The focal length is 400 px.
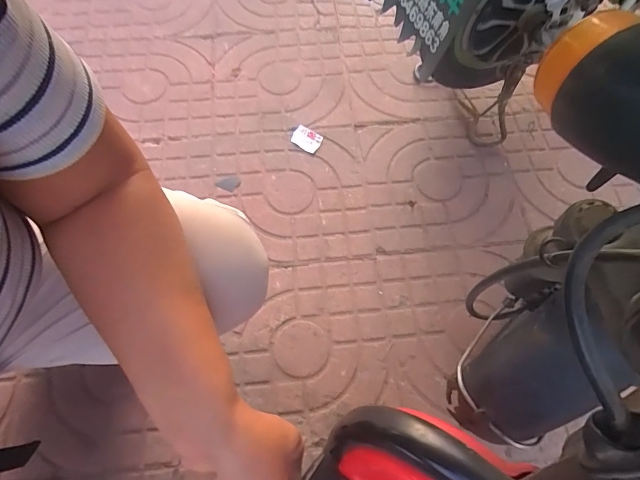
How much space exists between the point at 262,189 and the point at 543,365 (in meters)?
0.570

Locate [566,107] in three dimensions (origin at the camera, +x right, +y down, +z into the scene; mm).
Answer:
(107, -57, 174)

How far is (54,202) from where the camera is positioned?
272 millimetres

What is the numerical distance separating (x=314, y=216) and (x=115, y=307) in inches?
20.16

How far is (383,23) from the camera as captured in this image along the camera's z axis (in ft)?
3.213

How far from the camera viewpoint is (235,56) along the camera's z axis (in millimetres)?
924

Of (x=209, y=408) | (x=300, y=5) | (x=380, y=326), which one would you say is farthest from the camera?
(x=300, y=5)

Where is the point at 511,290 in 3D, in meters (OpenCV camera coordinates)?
(0.255, 0.067, 0.536)

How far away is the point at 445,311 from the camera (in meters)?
0.699

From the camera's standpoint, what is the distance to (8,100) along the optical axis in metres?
0.192

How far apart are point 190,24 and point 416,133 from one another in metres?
0.603

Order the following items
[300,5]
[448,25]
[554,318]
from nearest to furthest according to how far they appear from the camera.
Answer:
1. [554,318]
2. [448,25]
3. [300,5]

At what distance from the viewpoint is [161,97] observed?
0.868 meters

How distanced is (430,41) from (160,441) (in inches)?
27.83

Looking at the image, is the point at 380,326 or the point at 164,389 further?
the point at 380,326

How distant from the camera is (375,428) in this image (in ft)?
0.979

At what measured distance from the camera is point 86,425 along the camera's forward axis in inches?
24.20

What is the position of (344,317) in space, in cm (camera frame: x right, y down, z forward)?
(4.2, 13.2, 68.8)

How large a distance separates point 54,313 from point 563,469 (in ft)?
1.308

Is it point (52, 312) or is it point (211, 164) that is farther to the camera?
point (211, 164)

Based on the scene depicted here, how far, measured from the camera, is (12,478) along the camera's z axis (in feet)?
1.908

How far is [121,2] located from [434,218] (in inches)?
35.72

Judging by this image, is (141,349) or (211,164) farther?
(211,164)
